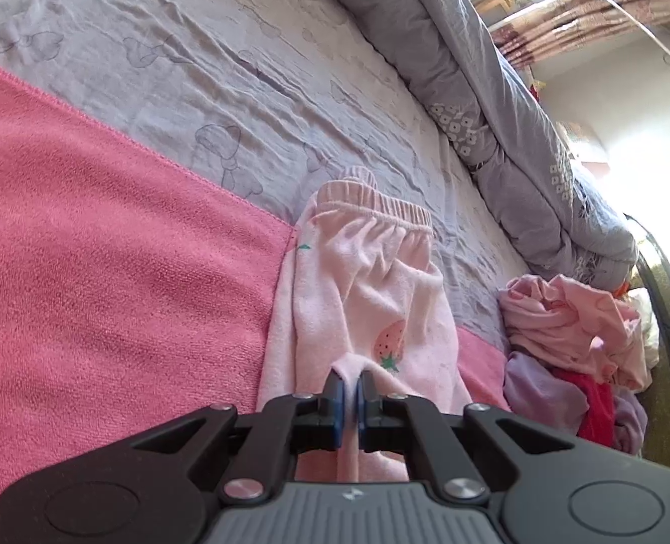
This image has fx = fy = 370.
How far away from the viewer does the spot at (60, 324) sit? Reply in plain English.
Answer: Depth: 10.1cm.
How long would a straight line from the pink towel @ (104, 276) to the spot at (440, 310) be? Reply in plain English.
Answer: Around 21.5cm, point to point.
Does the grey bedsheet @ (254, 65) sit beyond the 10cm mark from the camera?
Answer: Yes.
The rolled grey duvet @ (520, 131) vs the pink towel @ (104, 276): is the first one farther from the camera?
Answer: Yes.
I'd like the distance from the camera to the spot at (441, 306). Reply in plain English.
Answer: 26.3cm.
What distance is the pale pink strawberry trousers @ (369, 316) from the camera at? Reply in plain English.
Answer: Roughly 21.0cm from the viewpoint.
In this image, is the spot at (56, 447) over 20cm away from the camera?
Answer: No.
